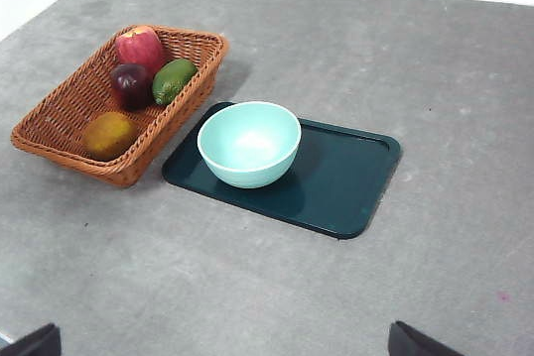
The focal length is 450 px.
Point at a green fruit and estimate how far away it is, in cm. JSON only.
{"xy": [174, 81], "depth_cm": 61.5}
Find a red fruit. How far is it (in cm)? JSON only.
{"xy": [139, 45], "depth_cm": 64.8}
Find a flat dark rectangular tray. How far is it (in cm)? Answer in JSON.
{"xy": [345, 182], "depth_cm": 52.4}
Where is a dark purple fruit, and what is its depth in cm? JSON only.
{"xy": [129, 84], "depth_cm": 62.1}
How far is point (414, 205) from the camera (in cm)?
49.3
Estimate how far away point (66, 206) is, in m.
0.575
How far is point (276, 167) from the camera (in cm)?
49.2
